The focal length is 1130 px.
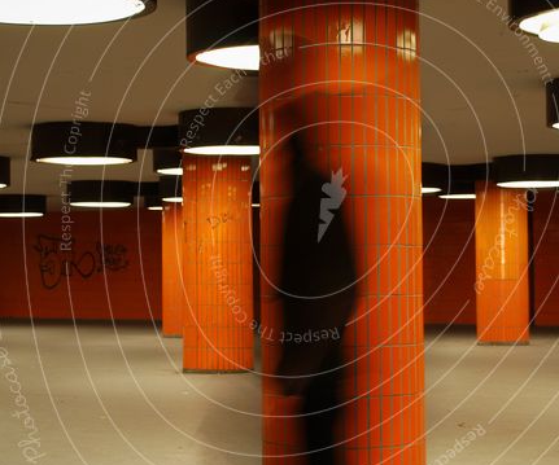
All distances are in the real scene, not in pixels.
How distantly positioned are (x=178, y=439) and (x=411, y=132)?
17.5 ft

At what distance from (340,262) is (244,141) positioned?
9.07m

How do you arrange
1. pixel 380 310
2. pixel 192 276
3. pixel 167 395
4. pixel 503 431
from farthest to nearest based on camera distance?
pixel 192 276 → pixel 167 395 → pixel 503 431 → pixel 380 310

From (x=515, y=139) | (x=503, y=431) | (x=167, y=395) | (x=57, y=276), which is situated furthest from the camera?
(x=57, y=276)

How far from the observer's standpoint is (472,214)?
3818cm

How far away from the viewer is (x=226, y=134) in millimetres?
17660

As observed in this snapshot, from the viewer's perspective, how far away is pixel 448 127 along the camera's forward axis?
894 inches

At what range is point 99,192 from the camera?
106 ft

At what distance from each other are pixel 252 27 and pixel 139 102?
27.5 feet

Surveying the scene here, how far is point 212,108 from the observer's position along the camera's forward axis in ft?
59.1

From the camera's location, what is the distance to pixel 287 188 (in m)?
9.09

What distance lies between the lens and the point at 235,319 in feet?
69.2

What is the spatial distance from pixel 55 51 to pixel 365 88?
6.71 m

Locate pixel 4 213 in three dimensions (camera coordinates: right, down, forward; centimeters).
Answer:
(-891, -63, 3717)

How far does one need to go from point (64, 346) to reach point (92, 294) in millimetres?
15956

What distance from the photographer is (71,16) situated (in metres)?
9.38

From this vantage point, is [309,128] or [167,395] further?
[167,395]

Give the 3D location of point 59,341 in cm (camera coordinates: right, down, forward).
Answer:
(-593, 294, 3077)

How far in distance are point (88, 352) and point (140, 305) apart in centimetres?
1705

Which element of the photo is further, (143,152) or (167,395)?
(143,152)

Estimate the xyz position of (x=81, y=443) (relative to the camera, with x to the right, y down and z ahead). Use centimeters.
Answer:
(-219, 234, 1263)

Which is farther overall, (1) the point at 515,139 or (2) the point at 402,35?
(1) the point at 515,139

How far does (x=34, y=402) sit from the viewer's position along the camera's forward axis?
16788 mm
